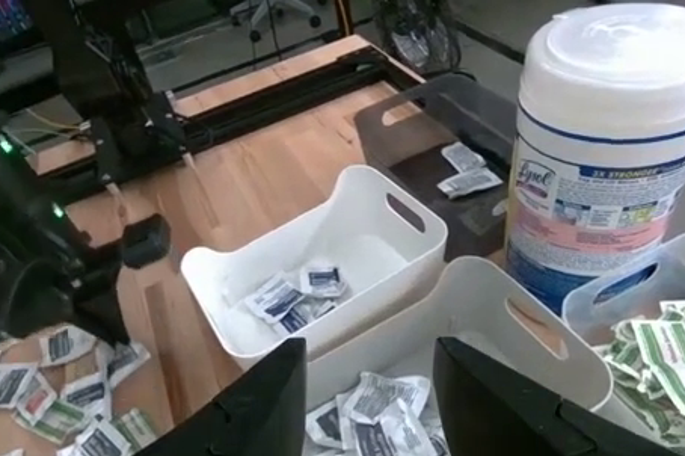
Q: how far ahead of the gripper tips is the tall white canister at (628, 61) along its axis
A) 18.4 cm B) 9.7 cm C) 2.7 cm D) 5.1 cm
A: A) 18.4 cm
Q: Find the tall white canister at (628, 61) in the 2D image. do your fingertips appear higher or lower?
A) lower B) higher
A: A) lower
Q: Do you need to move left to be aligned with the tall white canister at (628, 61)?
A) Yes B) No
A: B) No
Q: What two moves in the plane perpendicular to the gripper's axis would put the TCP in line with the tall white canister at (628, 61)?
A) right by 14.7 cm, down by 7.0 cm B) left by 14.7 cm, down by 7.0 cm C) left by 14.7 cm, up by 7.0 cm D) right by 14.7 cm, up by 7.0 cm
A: D) right by 14.7 cm, up by 7.0 cm
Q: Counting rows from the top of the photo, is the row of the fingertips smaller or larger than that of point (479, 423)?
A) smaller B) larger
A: A) smaller
